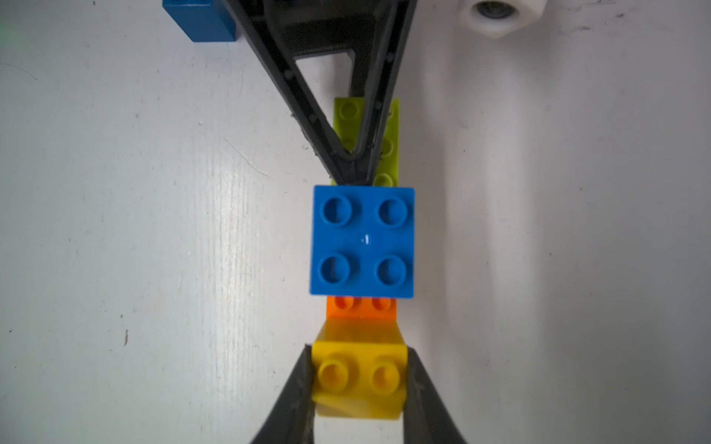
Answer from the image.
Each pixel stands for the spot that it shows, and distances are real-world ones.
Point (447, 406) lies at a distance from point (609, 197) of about 173 mm.
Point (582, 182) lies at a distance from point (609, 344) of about 103 mm.
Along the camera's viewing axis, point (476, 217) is 172 mm out.
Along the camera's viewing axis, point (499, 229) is 171 mm out.
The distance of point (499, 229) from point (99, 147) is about 287 mm.
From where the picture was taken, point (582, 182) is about 173 mm away.
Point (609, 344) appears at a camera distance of 166 mm.
